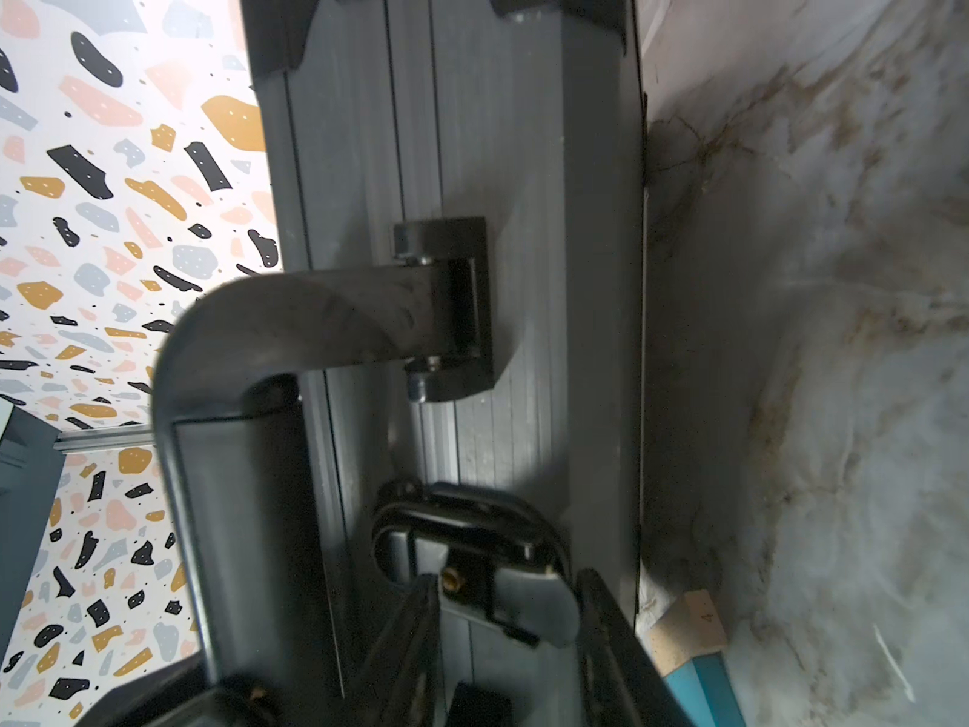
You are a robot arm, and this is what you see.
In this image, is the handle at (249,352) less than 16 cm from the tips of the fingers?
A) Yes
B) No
A

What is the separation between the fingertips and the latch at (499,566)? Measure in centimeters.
0.6 cm

